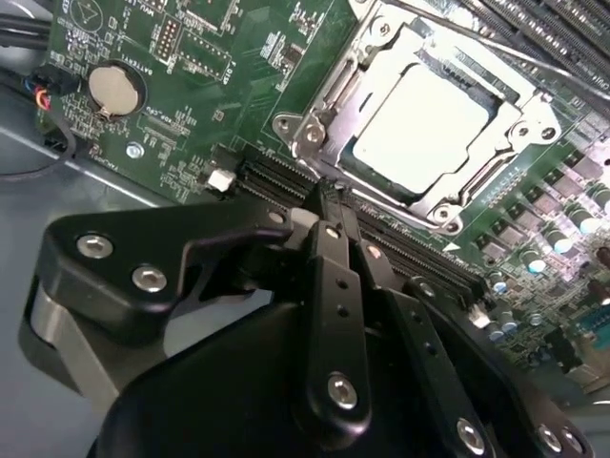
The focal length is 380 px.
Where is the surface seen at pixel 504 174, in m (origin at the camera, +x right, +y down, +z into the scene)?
(0.088, -0.023, 0.165)

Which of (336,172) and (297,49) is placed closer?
(297,49)

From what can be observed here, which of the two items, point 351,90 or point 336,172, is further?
point 336,172

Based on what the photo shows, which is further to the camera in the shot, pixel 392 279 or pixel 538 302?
pixel 538 302

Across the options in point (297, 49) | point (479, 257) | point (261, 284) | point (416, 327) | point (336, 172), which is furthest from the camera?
point (479, 257)

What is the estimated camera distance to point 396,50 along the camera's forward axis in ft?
0.441

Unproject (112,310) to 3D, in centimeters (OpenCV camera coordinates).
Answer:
(-3.3, 1.4, 6.5)

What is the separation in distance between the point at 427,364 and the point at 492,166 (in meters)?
0.112

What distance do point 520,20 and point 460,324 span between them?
0.353 ft

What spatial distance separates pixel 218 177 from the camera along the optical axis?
15.6 cm

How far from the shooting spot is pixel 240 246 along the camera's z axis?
4.02 inches

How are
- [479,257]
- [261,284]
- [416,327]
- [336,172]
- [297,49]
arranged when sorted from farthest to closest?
[479,257], [336,172], [297,49], [261,284], [416,327]

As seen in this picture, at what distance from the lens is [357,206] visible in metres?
0.179

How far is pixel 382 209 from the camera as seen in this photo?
17.8 centimetres

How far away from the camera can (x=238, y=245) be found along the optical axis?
9.9 cm

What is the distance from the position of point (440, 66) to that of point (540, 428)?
0.118 m

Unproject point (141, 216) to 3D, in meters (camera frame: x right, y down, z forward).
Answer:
(-0.036, -0.002, 0.084)

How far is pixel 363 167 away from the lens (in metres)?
0.165

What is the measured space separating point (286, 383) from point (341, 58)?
11.7cm

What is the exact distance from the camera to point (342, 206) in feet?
0.477

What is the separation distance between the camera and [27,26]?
0.155m

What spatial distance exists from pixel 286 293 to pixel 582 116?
0.138m

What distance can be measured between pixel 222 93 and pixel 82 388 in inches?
4.76
